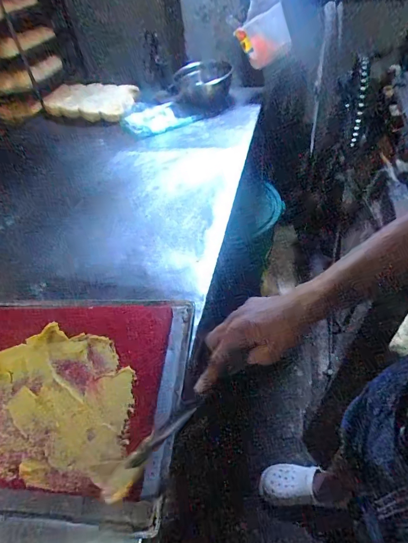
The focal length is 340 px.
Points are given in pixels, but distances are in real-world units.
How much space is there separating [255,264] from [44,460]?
3.230 ft

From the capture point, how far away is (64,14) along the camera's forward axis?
1.015 metres

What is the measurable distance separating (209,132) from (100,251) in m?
0.617

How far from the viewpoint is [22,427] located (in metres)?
0.433

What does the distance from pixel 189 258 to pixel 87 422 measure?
1.173 ft

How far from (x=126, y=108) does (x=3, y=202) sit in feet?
2.095

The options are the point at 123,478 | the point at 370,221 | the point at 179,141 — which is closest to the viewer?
the point at 123,478

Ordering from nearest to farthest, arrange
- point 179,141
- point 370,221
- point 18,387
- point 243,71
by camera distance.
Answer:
point 18,387 < point 370,221 < point 179,141 < point 243,71

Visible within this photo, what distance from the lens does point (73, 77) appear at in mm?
1362

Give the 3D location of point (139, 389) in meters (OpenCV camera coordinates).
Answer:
(-0.087, 0.158, 0.455)

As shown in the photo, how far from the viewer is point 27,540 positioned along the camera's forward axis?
1.215 feet

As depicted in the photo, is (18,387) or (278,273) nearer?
(18,387)

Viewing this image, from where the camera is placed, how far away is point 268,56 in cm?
111.3

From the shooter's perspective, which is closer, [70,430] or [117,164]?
[70,430]

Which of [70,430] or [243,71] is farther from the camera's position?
[243,71]

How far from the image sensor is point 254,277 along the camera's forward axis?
1301mm

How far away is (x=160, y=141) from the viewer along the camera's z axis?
3.504ft

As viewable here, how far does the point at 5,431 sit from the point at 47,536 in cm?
13.3

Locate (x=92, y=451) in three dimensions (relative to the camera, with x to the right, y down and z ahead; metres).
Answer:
(-0.133, 0.216, 0.406)

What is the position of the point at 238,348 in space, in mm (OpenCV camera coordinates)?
(42, 93, 408)

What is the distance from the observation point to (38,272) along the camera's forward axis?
660mm

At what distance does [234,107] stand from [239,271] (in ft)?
1.894

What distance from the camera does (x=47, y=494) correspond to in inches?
15.44
